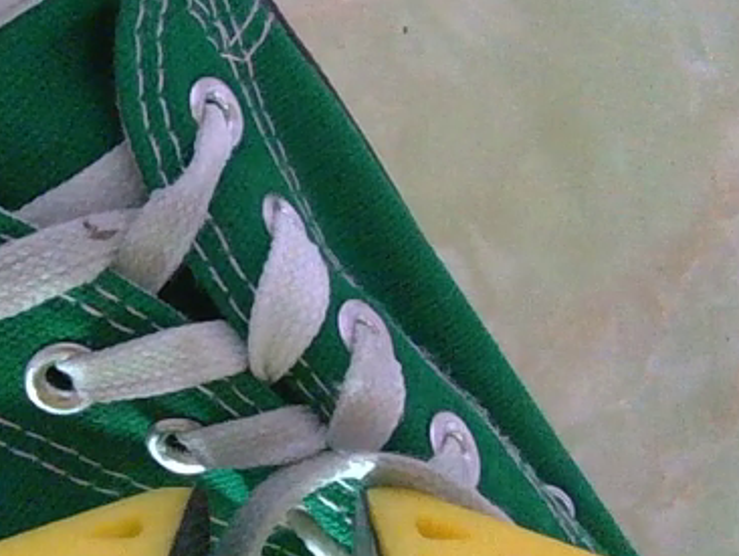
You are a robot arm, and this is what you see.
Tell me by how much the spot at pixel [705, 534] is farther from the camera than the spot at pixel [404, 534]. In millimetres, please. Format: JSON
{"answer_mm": 106}
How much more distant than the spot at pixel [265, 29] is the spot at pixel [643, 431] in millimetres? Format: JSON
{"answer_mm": 74}
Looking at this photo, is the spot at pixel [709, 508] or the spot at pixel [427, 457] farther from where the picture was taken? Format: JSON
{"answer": "spot at pixel [709, 508]"}
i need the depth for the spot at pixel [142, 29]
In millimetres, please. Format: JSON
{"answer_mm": 87}
